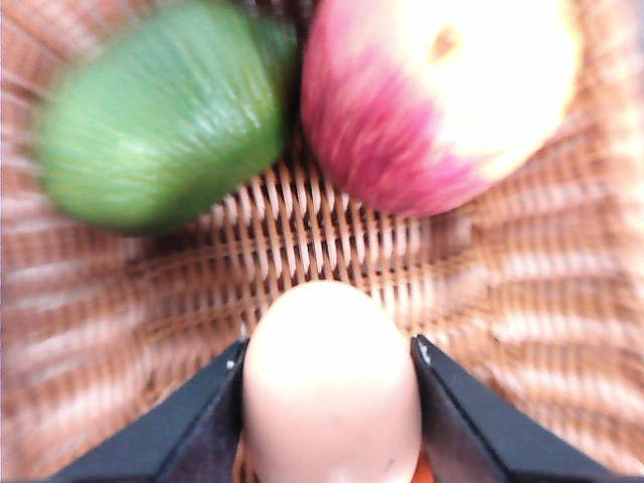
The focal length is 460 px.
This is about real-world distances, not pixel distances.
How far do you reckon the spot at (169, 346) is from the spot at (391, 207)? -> approx. 9.7 centimeters
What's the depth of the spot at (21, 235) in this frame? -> approx. 13.0 centimeters
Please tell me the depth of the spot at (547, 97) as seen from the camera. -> approx. 11.5 centimeters
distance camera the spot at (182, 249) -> approx. 16.9 centimeters
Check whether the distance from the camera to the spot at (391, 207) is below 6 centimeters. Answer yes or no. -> no
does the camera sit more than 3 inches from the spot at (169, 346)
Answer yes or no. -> yes
